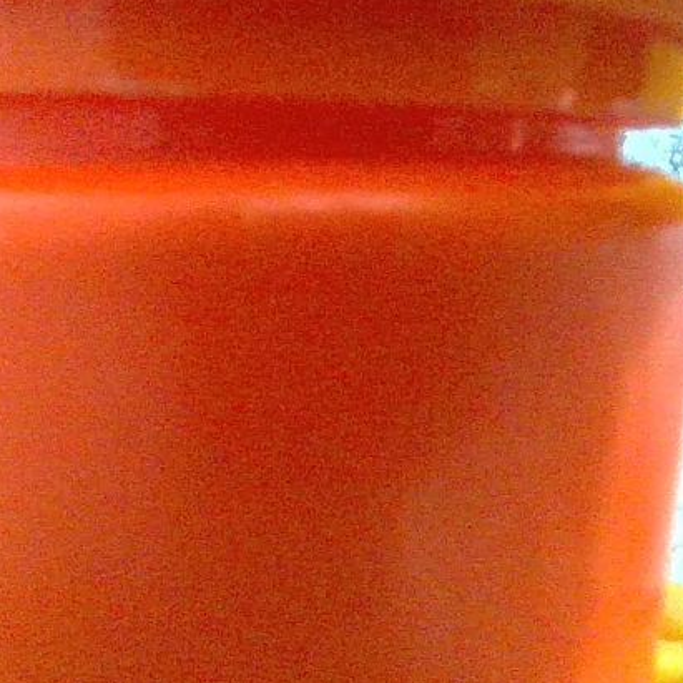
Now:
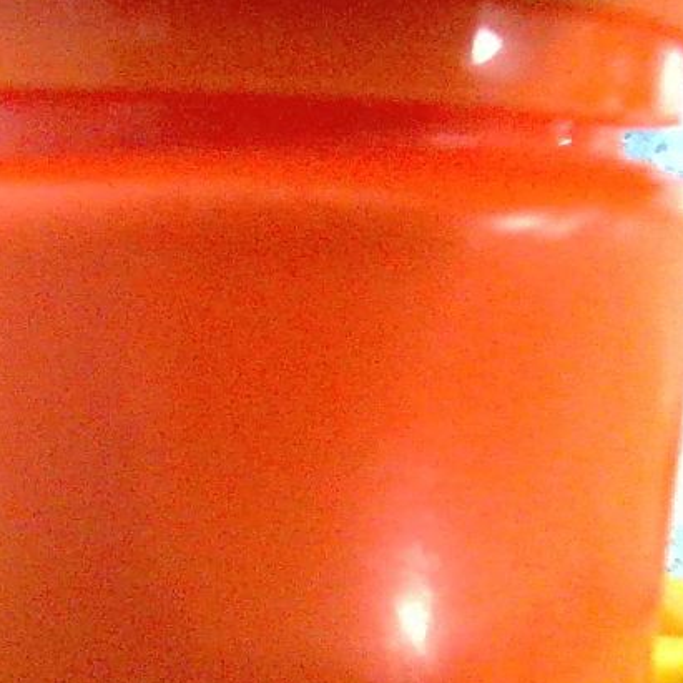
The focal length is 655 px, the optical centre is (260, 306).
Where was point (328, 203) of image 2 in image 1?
moved
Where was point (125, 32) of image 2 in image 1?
moved
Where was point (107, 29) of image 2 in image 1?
moved
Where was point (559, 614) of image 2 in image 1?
moved
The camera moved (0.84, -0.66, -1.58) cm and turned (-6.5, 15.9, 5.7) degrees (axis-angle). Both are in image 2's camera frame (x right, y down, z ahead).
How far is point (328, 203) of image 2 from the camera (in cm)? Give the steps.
In image 1: it moved, so can't triangulate
Depth by eye ≈ 4.2 cm
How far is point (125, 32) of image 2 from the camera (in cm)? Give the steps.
In image 1: it moved, so can't triangulate
Depth by eye ≈ 4.2 cm
